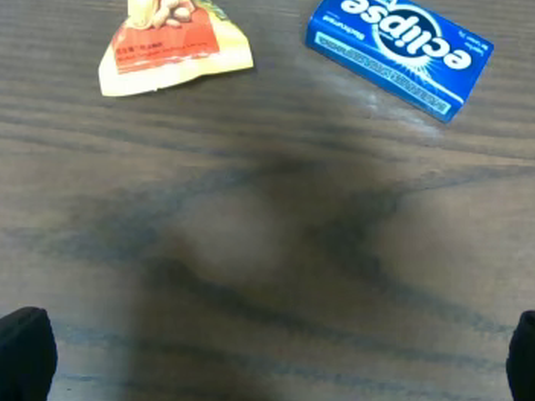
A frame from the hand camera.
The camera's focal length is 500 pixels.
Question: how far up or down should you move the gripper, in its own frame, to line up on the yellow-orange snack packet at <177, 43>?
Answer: 0.024 metres up

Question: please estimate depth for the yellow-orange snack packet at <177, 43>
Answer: ~0.210 metres

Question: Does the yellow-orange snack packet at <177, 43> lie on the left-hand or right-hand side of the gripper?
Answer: left

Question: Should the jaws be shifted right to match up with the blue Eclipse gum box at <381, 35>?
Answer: yes

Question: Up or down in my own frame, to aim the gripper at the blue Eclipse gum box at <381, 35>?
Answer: up

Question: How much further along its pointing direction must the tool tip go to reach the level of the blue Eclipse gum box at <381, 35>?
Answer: ~0.147 metres

